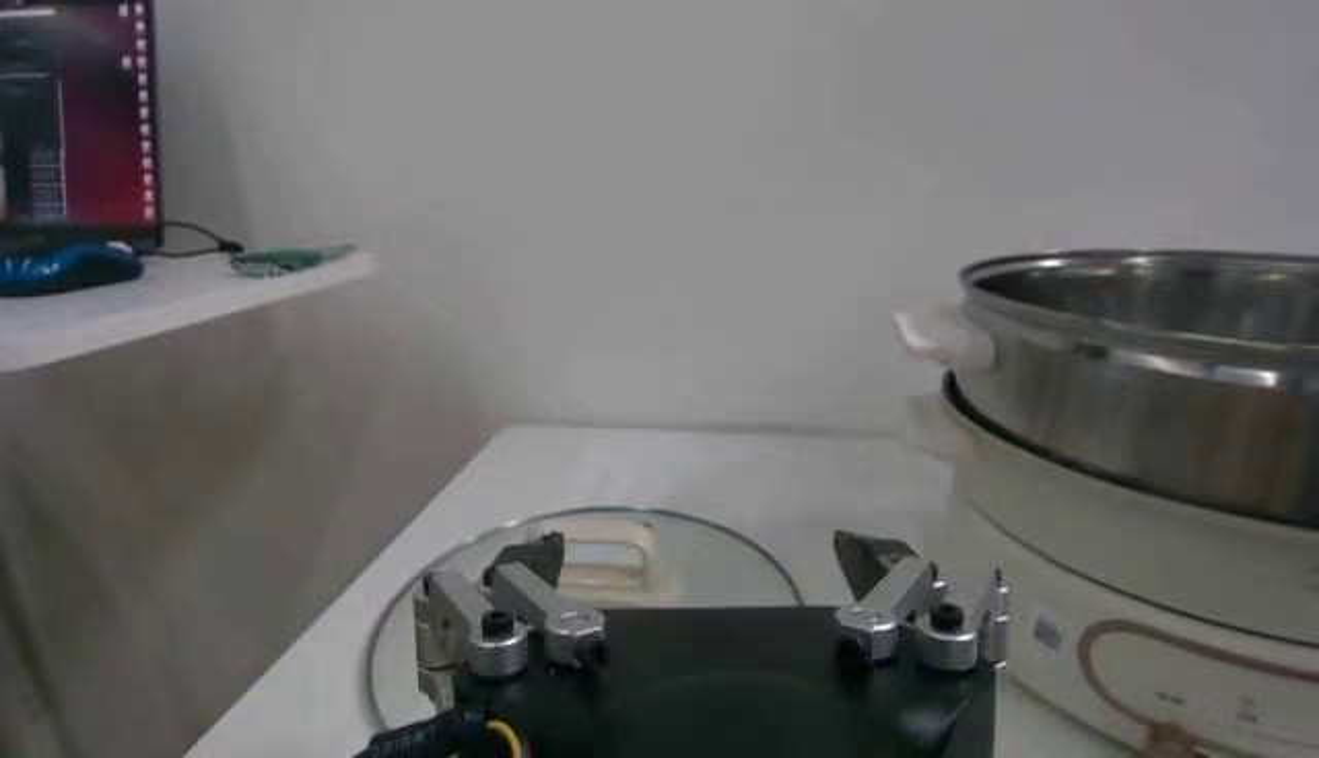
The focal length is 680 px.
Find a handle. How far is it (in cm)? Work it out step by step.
Position in the image: (940, 334)
Opposite edges: (901, 339), (992, 339)
Apparent span = 992 - 901 = 91 px
True span ≈ 4.7 cm
Distance from the camera = focal length × true span / apparent span = 680 × 4.7 / 91 = 35.1 cm
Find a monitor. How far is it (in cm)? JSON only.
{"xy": [79, 157], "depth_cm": 68.5}
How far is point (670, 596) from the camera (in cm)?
44.2
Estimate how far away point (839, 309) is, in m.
0.704
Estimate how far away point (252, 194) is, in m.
0.756
